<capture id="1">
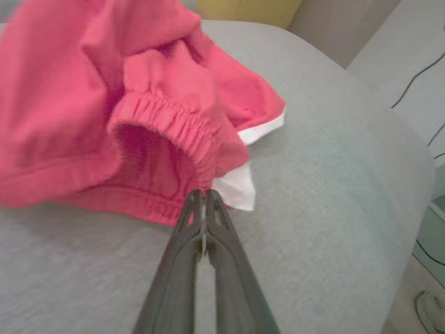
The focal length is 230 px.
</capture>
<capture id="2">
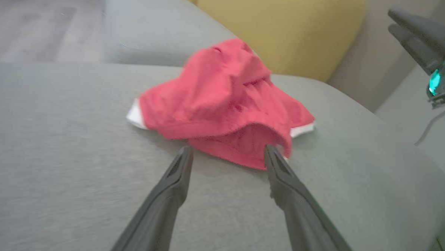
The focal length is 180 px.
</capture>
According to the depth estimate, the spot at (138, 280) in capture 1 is 12.5 centimeters from the camera.
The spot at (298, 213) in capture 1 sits 20.9 centimeters from the camera.
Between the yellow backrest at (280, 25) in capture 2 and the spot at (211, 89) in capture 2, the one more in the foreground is the spot at (211, 89) in capture 2.
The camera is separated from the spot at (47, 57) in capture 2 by 97.9 centimeters.
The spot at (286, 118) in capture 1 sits 28.8 centimeters from the camera.
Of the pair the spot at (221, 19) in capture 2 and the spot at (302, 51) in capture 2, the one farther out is the spot at (221, 19) in capture 2.
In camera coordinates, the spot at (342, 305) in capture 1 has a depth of 18.3 centimeters.
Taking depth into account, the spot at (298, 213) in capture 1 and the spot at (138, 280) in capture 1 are 14.6 centimeters apart.
